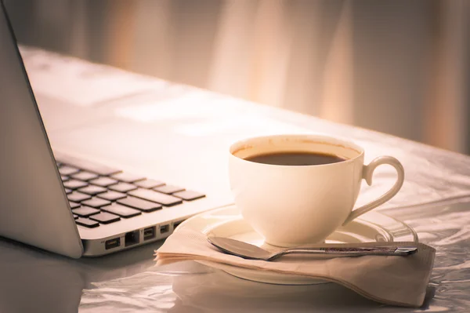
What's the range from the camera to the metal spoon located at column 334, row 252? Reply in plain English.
69.3 cm from the camera.
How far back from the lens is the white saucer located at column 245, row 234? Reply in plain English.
About 78.1 cm from the camera.
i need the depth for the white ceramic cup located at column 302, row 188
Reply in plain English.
Looks like 71.1 cm.
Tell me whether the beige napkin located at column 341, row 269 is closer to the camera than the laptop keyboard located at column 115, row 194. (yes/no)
Yes.
